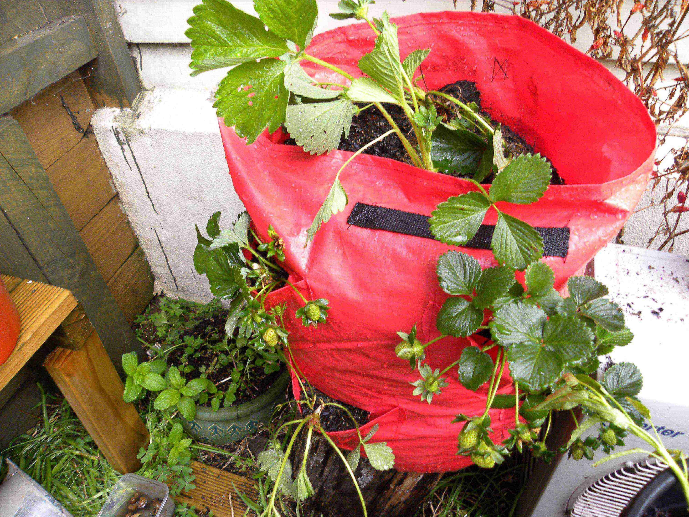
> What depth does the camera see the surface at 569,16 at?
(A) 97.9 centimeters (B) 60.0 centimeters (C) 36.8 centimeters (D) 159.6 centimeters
(B)
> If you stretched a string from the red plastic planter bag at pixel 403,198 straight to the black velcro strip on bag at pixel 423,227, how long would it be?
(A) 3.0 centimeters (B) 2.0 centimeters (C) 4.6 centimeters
(A)
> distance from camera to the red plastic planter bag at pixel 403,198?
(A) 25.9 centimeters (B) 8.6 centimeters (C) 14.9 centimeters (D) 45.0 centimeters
(D)
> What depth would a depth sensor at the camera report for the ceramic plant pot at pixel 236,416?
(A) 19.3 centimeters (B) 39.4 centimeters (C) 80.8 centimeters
(C)
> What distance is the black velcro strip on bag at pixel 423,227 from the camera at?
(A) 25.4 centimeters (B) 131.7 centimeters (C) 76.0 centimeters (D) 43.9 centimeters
(D)
